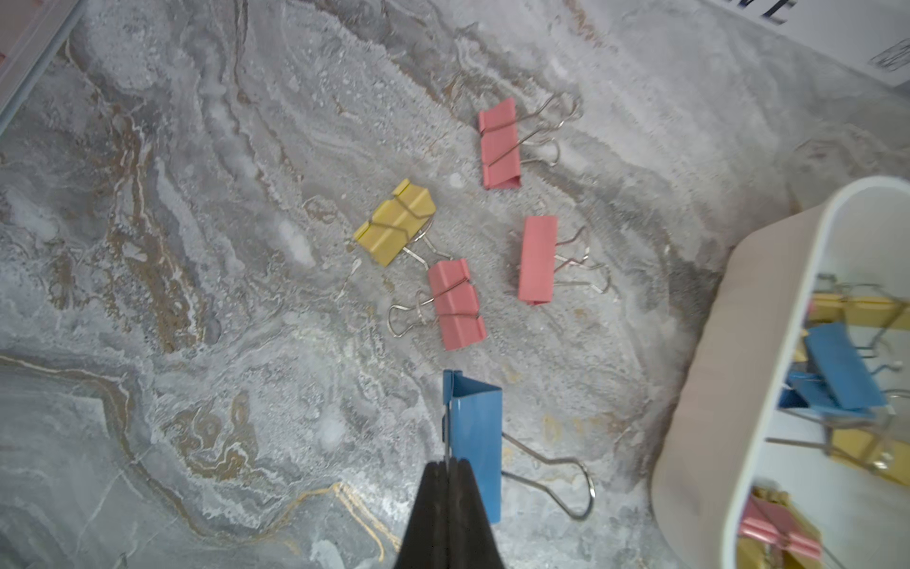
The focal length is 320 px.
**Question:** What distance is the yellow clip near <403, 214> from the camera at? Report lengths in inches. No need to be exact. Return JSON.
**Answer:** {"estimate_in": 7}

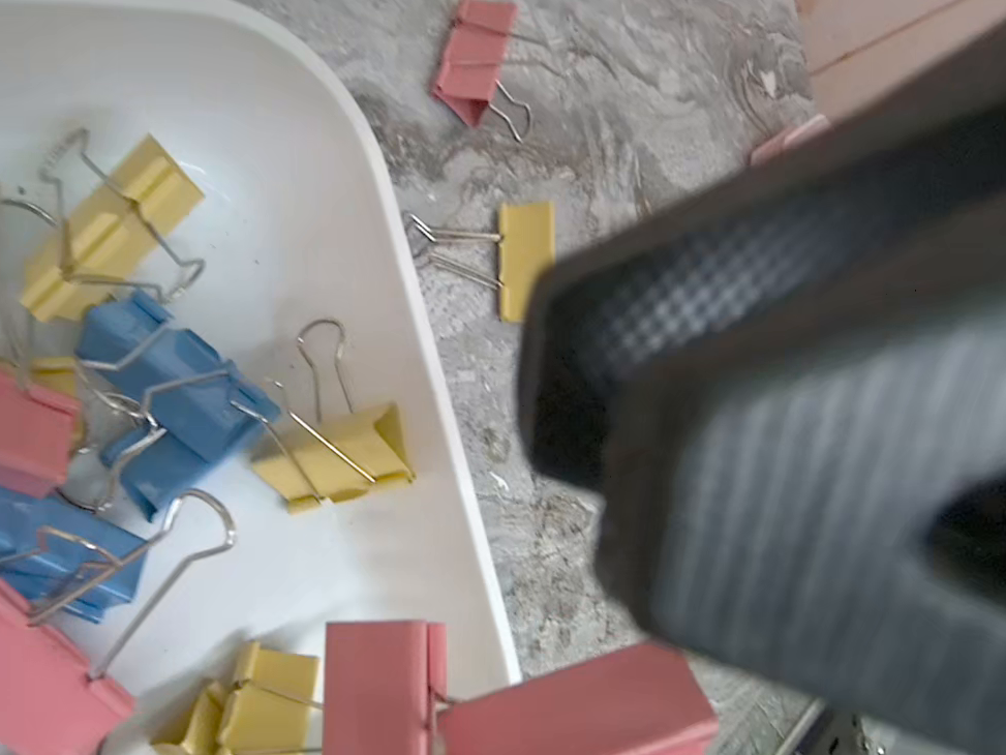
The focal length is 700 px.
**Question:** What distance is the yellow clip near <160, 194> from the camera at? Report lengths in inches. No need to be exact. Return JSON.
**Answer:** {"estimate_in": 7}

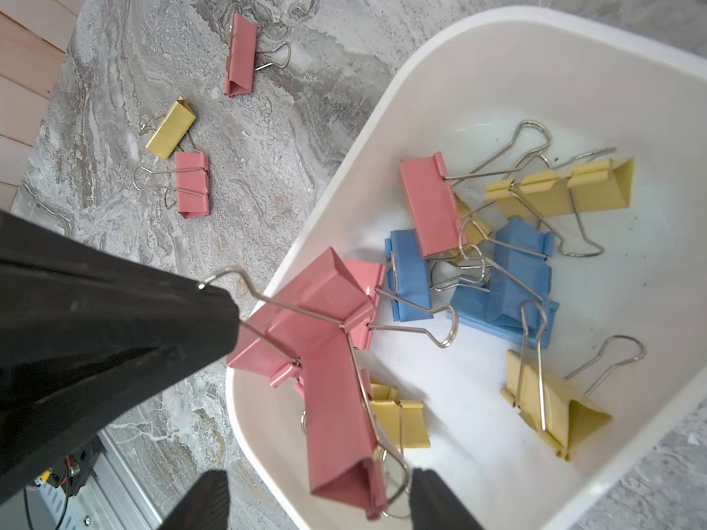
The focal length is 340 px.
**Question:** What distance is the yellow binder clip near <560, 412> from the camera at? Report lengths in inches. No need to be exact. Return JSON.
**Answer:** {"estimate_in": 6}

